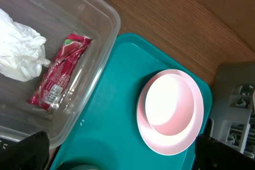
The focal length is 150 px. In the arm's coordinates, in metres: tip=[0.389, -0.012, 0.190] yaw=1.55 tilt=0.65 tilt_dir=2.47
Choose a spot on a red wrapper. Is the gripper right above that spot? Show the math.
Red wrapper: pixel (58, 70)
Spot straight below the gripper: (76, 108)
Error right in the picture ≈ -0.030 m
Error up in the picture ≈ 0.061 m
Picture right, in the arm's axes = (cos(yaw), sin(yaw)) = (cos(1.55), sin(1.55)) = (0.021, 1.000)
Picture up, in the arm's axes = (-sin(yaw), cos(yaw)) = (-1.000, 0.021)
Move = error right × picture right + error up × picture up = -0.030 × (0.021, 1.000) + 0.061 × (-1.000, 0.021) = (-0.062, -0.029) m
Target = tip + move = (0.389, -0.012) + (-0.062, -0.029) = (0.327, -0.041) m
Distance to move = √((-0.062)² + (-0.029)²) = 0.068 m
Lined up (within 0.02 m)? 0.068 ≥ 0.02, so no
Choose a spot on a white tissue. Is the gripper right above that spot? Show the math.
White tissue: pixel (4, 47)
Spot straight below the gripper: (76, 108)
Error right in the picture ≈ -0.100 m
Error up in the picture ≈ 0.087 m
Picture right, in the arm's axes = (cos(yaw), sin(yaw)) = (cos(1.55), sin(1.55)) = (0.021, 1.000)
Picture up, in the arm's axes = (-sin(yaw), cos(yaw)) = (-1.000, 0.021)
Move = error right × picture right + error up × picture up = -0.100 × (0.021, 1.000) + 0.087 × (-1.000, 0.021) = (-0.089, -0.098) m
Target = tip + move = (0.389, -0.012) + (-0.089, -0.098) = (0.300, -0.110) m
Distance to move = √((-0.089)² + (-0.098)²) = 0.132 m
Lined up (within 0.02 m)? 0.132 ≥ 0.02, so no
